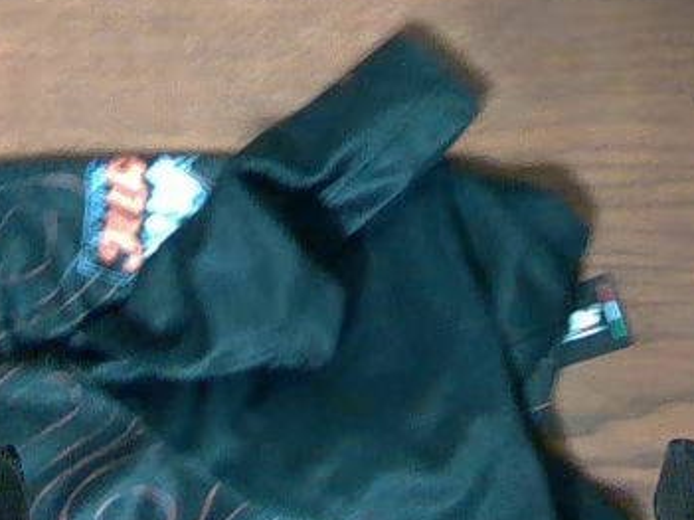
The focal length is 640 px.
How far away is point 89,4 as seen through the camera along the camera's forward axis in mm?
278

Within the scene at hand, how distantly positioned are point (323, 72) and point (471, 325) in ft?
0.39

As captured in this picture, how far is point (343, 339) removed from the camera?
250 mm

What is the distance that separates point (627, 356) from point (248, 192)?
6.40 inches

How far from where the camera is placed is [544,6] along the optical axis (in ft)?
0.81

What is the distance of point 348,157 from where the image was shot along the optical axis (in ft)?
0.81

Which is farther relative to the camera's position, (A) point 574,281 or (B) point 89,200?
(B) point 89,200

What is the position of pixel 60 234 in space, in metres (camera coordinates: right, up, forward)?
(-0.126, 0.011, 0.280)

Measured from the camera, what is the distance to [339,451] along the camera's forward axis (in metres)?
0.24

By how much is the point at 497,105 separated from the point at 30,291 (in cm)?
21.5

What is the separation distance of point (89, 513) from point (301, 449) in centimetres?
10.2

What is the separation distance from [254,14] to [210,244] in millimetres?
100

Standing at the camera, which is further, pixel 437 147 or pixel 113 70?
pixel 113 70

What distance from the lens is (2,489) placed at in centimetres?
8.9

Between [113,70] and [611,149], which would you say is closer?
[611,149]

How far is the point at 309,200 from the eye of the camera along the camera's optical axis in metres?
0.25

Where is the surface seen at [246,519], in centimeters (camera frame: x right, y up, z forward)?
(-4.0, -10.4, 25.5)

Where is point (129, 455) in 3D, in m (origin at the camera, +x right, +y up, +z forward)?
(-0.091, -0.081, 0.265)

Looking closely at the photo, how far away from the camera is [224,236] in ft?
0.80

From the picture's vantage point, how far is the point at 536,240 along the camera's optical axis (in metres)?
0.24

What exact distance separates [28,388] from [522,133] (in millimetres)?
234
